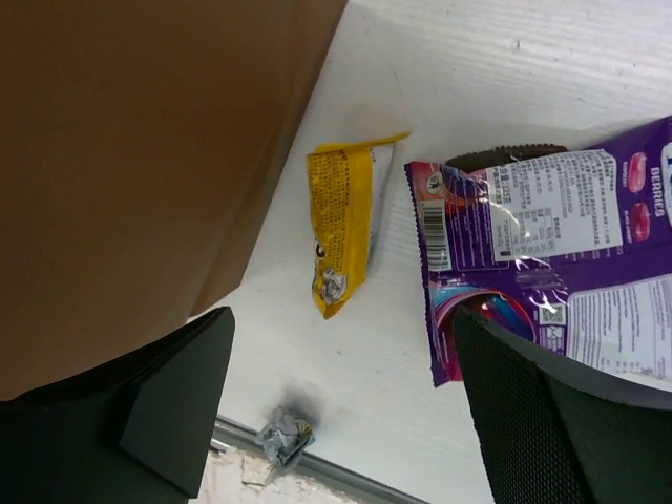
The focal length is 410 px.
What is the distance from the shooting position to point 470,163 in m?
0.228

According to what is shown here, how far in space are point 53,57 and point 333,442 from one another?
32.7 centimetres

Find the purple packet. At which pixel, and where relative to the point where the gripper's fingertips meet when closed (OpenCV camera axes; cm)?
(557, 263), offset (10.1, -1.6, 4.3)

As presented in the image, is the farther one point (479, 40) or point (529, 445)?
point (479, 40)

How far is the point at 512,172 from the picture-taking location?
0.610ft

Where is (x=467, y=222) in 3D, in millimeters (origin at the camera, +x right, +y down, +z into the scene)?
(58, -17, 195)

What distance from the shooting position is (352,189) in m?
0.218

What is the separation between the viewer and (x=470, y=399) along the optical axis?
0.129 metres

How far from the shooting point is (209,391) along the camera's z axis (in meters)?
0.124

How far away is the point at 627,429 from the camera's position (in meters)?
0.057

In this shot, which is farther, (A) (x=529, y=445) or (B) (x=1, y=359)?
(B) (x=1, y=359)

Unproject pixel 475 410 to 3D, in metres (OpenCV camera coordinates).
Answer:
(0.040, 0.046, 0.126)

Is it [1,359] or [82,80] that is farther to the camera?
[1,359]

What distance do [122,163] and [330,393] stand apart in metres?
0.246

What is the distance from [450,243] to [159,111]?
137 millimetres

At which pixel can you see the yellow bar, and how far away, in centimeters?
(341,226), 22.6 centimeters

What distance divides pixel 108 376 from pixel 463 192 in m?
0.160

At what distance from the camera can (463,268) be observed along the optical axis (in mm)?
203

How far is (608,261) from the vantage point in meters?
0.191
